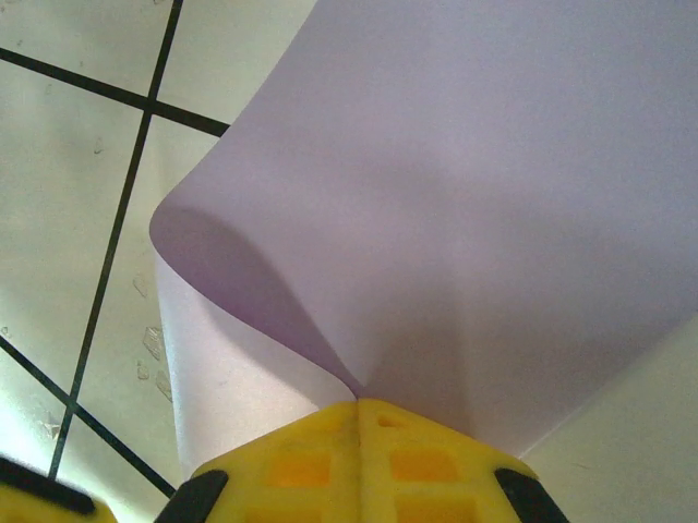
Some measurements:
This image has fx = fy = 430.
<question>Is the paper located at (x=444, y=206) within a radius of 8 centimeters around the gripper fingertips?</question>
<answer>Yes</answer>
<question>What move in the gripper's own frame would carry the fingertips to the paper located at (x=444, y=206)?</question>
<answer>Right: 1.7 centimeters; up: 4.4 centimeters; forward: 1.6 centimeters</answer>
